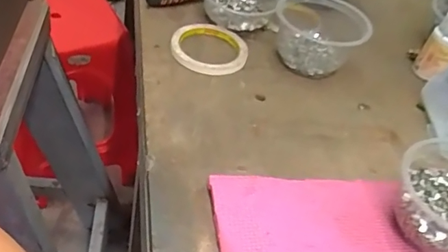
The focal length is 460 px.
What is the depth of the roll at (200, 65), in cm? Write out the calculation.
Opposite edges: (170, 39), (247, 59)
Physical span: about 10.3 cm
Span in pixels = sqrt((247 - 170)^2 + (59 - 39)^2) = 80 px
Distance = focal length * physical span / span in pixels = 460 * 10.3 / 80 = 59.2 cm
